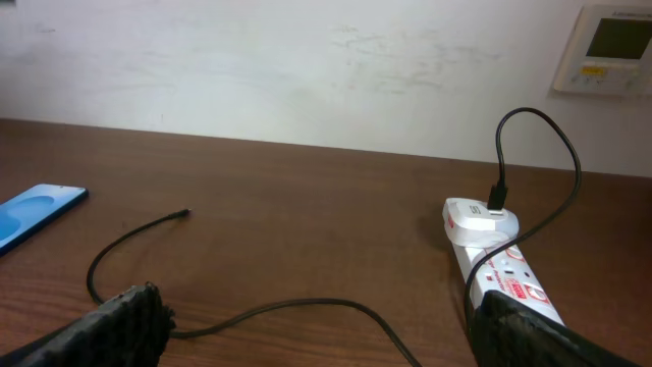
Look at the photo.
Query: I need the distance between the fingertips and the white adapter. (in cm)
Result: 29.6
